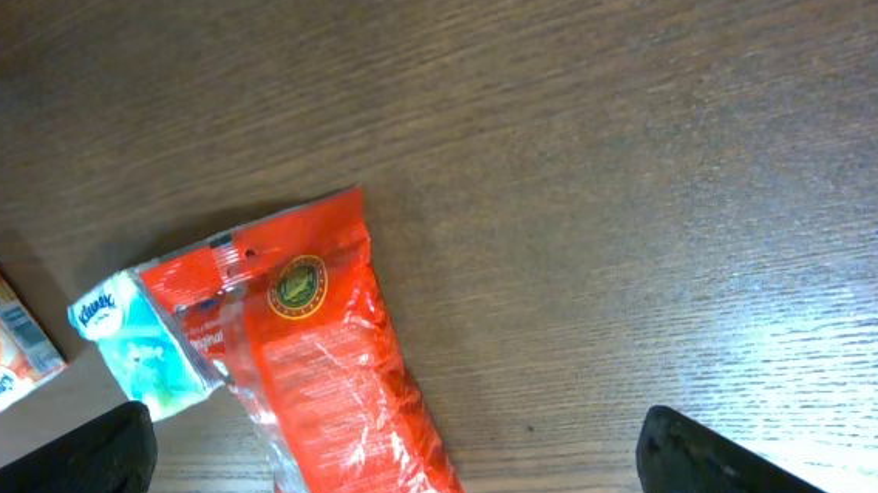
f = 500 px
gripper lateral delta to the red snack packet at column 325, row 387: 3 cm to the left
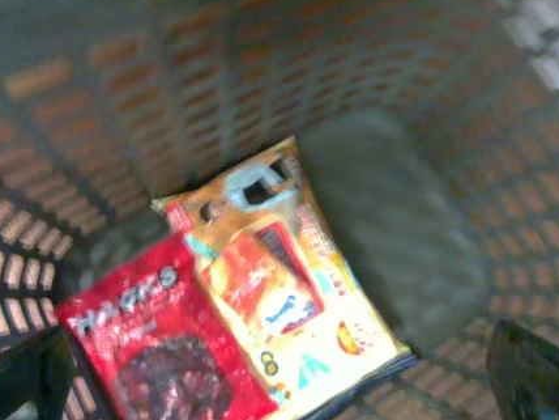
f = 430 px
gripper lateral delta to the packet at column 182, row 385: 8 cm to the left
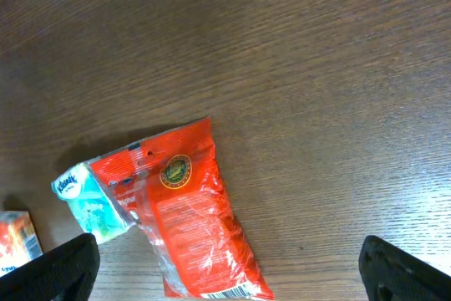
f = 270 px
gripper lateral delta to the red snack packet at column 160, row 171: 5 cm to the left
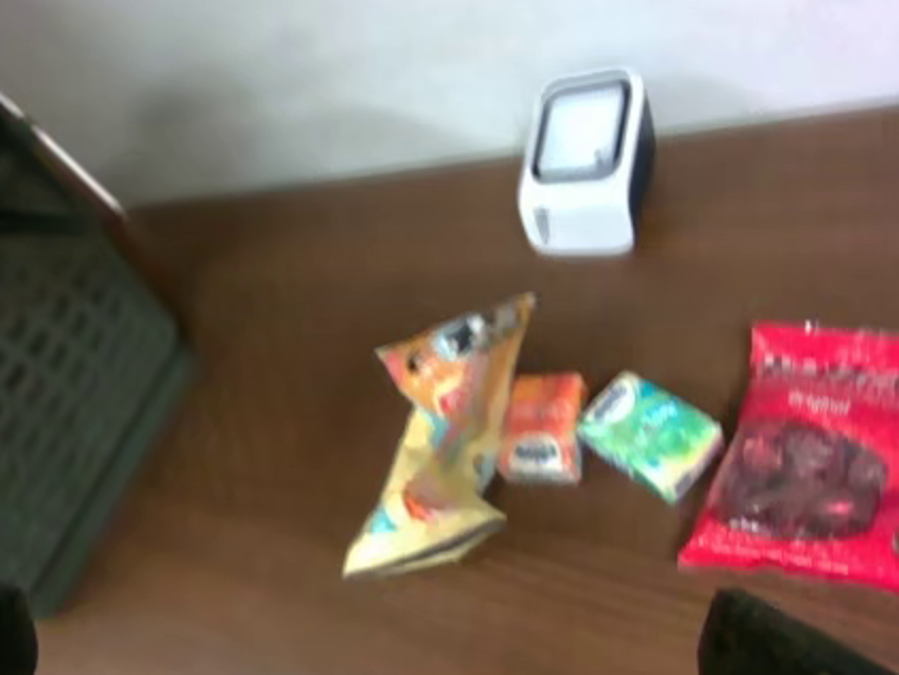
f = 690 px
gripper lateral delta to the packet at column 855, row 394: 27 cm to the right
